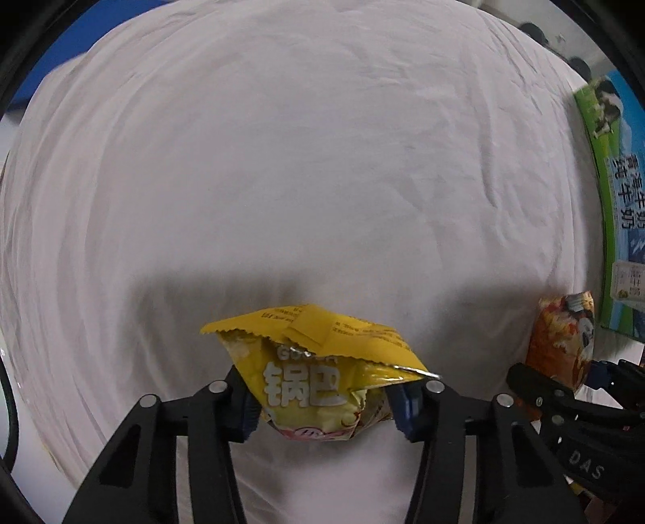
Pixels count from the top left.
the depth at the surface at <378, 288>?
0.106 m
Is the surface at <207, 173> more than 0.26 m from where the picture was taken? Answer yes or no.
no
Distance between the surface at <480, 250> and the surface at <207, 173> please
0.140 m
